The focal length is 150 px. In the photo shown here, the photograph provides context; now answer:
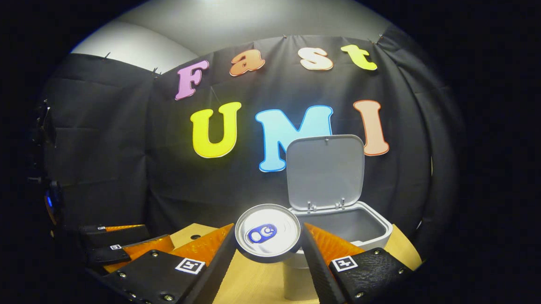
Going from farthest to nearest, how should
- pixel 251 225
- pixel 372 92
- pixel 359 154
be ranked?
pixel 372 92
pixel 359 154
pixel 251 225

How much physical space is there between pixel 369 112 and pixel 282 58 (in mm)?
551

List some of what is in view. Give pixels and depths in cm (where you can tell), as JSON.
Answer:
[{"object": "blue pop can", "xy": [267, 232], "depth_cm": 11.6}, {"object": "grey desktop bin", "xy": [347, 226], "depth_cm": 31.4}, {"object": "wooden table", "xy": [253, 293]}]

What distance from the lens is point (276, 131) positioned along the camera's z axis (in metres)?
0.634

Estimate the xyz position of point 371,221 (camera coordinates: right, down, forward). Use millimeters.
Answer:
(230, 172, 246)

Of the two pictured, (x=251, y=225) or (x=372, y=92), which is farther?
(x=372, y=92)

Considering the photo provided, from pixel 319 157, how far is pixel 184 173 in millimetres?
697

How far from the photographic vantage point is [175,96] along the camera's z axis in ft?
2.470

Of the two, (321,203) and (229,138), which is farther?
(229,138)

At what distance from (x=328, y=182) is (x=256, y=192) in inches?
15.16

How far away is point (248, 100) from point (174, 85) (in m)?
0.603

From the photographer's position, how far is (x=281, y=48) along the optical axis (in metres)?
0.690

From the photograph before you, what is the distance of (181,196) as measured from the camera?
69.5cm

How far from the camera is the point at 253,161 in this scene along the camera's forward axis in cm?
64.8

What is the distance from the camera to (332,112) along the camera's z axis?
0.608m

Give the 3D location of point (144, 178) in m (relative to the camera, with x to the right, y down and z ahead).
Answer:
(-0.837, 0.179, 0.719)

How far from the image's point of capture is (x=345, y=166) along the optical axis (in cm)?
32.0

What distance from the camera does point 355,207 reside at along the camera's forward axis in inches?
12.31
